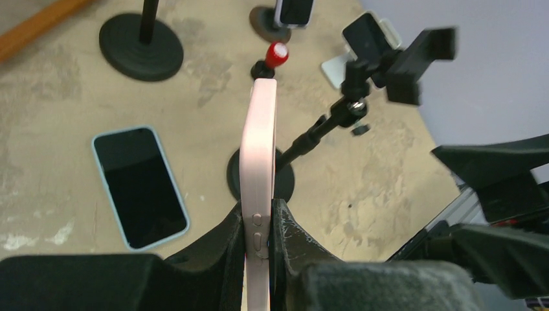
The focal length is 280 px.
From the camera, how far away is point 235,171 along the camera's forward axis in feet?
1.330

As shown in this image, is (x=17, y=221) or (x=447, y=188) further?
(x=447, y=188)

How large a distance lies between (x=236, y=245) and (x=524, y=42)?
0.766 m

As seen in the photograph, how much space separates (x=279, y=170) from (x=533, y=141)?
27.8cm

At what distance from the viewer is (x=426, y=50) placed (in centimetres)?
22.3

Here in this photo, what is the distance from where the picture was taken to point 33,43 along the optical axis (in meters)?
0.341

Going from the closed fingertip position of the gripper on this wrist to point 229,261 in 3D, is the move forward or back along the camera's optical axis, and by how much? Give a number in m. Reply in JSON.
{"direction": "back", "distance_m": 0.070}

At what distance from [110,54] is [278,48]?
0.784ft

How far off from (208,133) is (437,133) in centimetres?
64.7

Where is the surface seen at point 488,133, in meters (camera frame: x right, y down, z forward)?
(0.511, -0.061, 0.670)

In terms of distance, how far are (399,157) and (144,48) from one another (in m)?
0.546

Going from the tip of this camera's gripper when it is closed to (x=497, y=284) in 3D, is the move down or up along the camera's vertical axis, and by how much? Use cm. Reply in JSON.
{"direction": "down", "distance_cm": 7.3}

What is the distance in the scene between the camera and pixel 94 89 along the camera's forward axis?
358 millimetres

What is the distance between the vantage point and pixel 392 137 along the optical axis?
644 mm

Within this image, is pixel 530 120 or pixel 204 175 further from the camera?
pixel 530 120

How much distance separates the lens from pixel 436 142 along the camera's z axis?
0.774 m

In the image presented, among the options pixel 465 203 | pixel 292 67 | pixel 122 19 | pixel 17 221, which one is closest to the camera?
pixel 17 221

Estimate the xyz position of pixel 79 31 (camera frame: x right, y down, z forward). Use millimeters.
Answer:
(-269, -172, 373)

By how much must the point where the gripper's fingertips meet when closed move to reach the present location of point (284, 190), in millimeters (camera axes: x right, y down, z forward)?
(17, 25, 288)

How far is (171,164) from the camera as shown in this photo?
376 millimetres

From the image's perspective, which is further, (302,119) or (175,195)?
(302,119)

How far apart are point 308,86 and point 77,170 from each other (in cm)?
41.2

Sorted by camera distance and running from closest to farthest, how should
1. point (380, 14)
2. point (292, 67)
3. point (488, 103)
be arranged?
point (292, 67), point (488, 103), point (380, 14)

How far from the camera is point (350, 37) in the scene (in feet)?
1.848

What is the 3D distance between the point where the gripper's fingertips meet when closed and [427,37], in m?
0.190

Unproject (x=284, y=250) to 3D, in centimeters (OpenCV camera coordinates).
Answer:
(0.2, 2.7, 8.2)

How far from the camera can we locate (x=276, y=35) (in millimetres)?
547
